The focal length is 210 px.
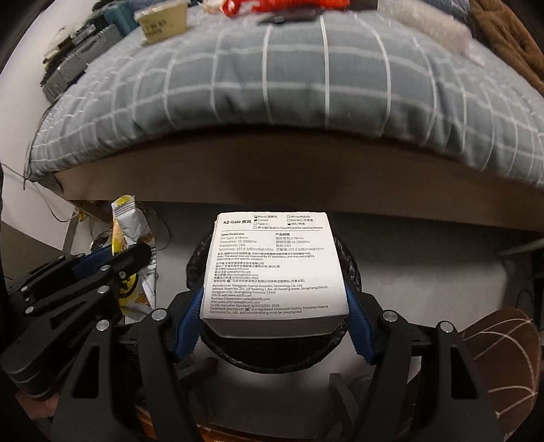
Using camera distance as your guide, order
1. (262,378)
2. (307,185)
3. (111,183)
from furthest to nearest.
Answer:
(262,378), (111,183), (307,185)

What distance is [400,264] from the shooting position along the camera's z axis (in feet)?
1.702

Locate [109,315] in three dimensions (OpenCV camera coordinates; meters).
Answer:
(-0.079, 0.046, 0.071)

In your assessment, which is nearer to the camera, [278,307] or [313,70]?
[278,307]

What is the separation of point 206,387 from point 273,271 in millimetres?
642

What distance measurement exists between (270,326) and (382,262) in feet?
1.786

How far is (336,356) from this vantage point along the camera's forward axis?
0.465 metres

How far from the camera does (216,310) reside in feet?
0.281

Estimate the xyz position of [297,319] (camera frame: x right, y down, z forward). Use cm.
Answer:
(1.1, 4.4, 8.6)

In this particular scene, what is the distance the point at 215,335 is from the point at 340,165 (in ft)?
1.054

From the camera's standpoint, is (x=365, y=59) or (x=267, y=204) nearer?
(x=365, y=59)

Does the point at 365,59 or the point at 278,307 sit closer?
the point at 278,307

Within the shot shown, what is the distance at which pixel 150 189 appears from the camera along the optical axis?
0.360m

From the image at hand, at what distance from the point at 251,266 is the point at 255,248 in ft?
0.036

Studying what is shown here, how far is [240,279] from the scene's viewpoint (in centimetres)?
9.8

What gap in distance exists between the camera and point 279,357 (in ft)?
0.938

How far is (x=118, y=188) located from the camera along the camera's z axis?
370 millimetres

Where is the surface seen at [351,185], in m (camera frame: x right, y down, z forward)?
(0.107, -0.048, 0.267)

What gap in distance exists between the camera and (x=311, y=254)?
10.9 cm

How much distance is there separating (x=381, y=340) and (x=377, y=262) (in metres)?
0.540

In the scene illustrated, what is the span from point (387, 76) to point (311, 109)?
7.0 centimetres

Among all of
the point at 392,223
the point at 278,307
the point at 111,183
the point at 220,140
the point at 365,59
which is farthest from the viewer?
the point at 392,223

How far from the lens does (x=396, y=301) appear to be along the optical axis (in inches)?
19.16
